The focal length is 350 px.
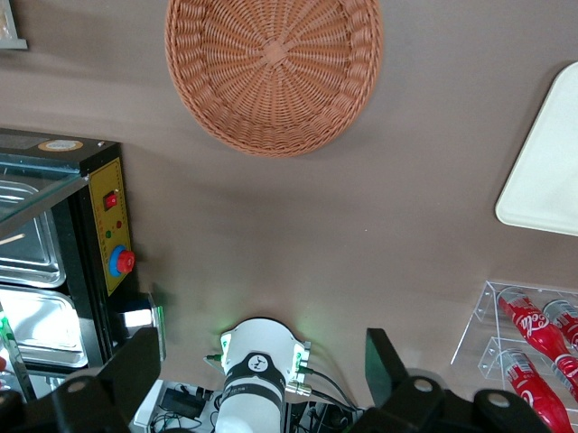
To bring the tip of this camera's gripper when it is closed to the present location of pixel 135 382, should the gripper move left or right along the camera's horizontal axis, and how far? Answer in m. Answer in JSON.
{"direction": "left", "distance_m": 0.044}

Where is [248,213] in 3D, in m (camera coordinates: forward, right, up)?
(0.646, -0.078, 0.015)

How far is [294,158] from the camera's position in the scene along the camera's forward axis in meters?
0.591

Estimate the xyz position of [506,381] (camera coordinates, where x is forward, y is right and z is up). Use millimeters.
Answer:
(650, 401, -299)

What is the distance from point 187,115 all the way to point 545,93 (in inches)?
21.63

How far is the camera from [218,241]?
0.679 metres

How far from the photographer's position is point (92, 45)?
0.533 m

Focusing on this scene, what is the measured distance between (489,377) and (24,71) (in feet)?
3.547

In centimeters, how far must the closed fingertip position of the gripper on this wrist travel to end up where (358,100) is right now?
41.3

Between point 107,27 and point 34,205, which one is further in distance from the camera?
point 107,27

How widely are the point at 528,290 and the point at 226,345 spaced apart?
632 millimetres

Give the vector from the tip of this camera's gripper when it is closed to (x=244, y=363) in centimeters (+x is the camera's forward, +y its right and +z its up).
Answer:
(49.2, -7.6, -21.4)

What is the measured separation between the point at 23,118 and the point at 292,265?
53.8cm

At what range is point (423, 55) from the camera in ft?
1.661

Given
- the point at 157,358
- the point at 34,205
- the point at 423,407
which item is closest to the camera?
the point at 423,407

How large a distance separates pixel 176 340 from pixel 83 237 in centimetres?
37.3

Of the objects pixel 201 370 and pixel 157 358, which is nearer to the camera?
pixel 157 358

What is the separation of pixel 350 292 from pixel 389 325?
0.121 meters

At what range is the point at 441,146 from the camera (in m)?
0.565

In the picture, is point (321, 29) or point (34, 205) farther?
point (321, 29)

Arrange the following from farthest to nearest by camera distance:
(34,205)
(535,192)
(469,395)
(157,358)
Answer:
(469,395) → (535,192) → (34,205) → (157,358)

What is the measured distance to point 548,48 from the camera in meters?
0.491

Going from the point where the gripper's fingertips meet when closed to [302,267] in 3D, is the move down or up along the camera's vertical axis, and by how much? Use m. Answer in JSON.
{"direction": "down", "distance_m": 0.039}

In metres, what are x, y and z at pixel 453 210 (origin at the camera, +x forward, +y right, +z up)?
(0.614, 0.285, 0.019)

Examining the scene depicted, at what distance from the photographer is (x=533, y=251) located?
0.639m

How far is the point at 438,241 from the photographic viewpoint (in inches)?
25.37

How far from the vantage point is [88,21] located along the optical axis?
1.701 feet
